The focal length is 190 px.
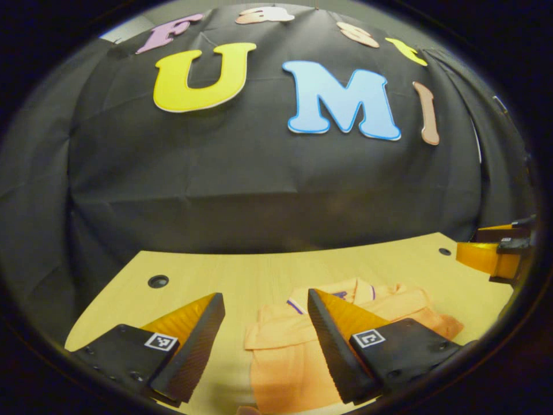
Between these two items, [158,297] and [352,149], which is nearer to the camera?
[158,297]

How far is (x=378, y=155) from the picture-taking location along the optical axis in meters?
0.488

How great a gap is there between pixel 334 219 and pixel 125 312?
60.8cm

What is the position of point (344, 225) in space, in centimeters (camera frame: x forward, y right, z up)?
(54.0, 21.2, -6.2)

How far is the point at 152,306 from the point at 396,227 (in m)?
0.755

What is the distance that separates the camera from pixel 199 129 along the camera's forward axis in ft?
1.450

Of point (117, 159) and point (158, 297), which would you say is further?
point (117, 159)

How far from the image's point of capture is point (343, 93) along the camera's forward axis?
0.435 metres

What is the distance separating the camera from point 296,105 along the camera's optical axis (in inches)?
17.53

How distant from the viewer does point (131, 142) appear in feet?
1.389

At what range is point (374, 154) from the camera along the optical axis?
0.485 m

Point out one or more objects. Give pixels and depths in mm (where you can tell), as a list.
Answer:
- shirt [287,357]
- black cloth wall [241,185]: 486 mm

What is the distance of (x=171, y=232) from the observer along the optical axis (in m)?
0.511

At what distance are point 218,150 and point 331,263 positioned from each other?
0.452 meters

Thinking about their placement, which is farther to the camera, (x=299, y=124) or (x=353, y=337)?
(x=299, y=124)

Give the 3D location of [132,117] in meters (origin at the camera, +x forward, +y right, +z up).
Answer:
(0.400, -0.472, 0.352)

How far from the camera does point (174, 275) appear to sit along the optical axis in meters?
0.377

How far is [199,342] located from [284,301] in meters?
0.283
